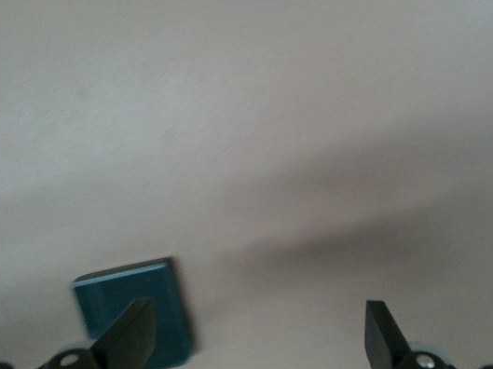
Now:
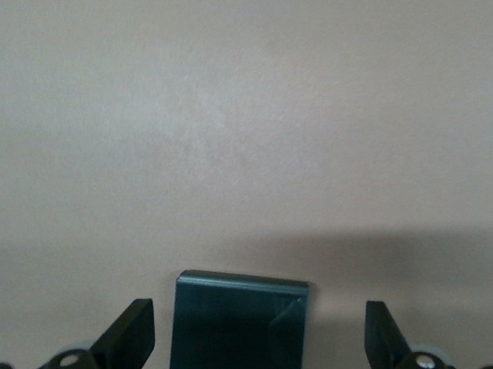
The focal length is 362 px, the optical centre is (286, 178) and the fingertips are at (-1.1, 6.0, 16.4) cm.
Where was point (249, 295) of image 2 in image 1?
[127, 281]
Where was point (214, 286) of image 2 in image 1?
[102, 281]
